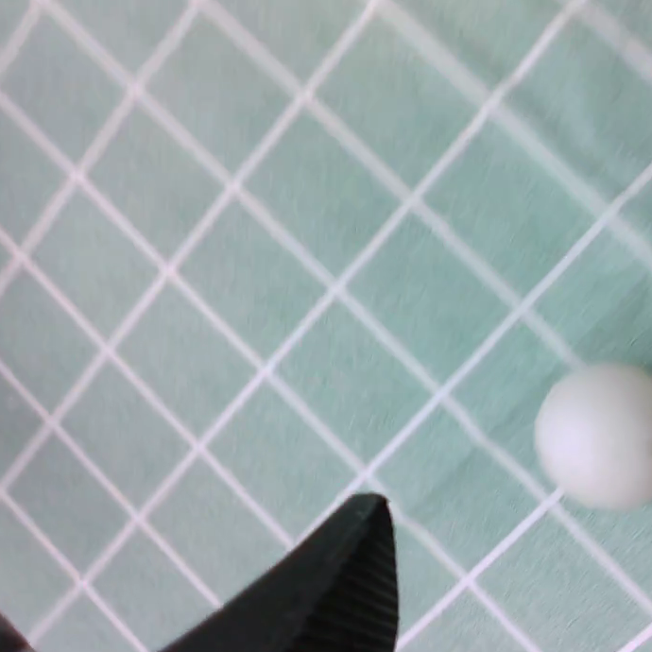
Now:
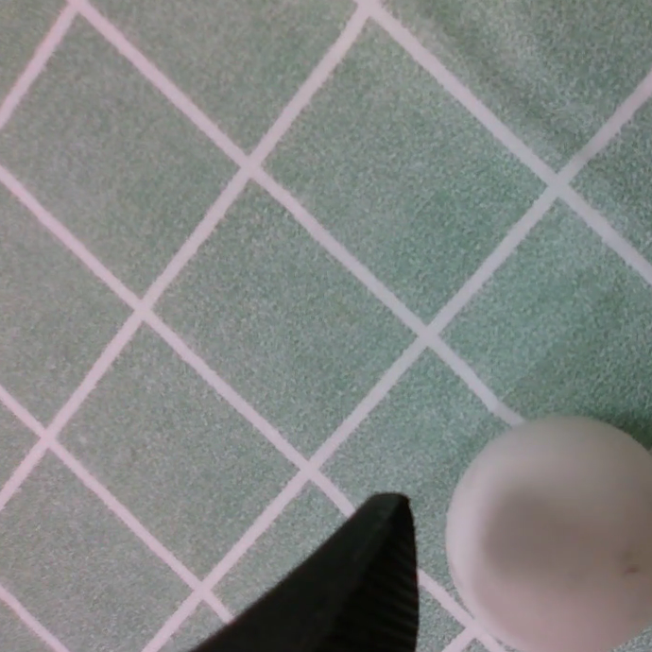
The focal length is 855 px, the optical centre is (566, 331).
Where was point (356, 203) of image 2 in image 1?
[478, 224]
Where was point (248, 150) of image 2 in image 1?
[411, 189]
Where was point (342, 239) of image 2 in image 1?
[468, 247]
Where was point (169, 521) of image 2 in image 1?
[347, 431]
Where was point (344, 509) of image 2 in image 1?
[463, 421]
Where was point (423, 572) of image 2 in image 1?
[516, 465]
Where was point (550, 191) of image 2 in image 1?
[602, 219]
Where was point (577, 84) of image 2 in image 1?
[622, 151]
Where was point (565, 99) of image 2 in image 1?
[614, 160]
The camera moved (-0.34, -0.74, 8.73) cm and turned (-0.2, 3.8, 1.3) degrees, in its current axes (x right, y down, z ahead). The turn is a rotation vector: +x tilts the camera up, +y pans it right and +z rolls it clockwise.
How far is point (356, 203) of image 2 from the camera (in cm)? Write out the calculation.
Match in image 1: (478, 224)
Lens distortion: small
Corrected for the turn = (478, 224) rotated by (0.2, -3.8, -1.3) degrees = (418, 223)
Shift in x = 418 − 356 = 62 px
Pixels from centre = 418 − 566 = -148 px
Depth = (focal length × move right − pixels from centre × move ahead) / shift = (855 × (-0.34) − (-148) × 8.73) / 62 = (-290.7 − (-1292.04)) / 62 = 1001.34 / 62 = 16.2 cm
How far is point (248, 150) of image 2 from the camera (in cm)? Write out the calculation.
Match in image 1: (411, 189)
Lens distortion: small
Corrected for the turn = (411, 189) rotated by (0.2, -3.8, -1.3) degrees = (348, 188)
Shift in x = 348 − 248 = 100 px
Pixels from centre = 348 − 566 = -218 px
Depth = (focal length × move right − pixels from centre × move ahead) / shift = (855 × (-0.34) − (-218) × 8.73) / 100 = (-290.7 − (-1903.14)) / 100 = 1612.44 / 100 = 16.1 cm
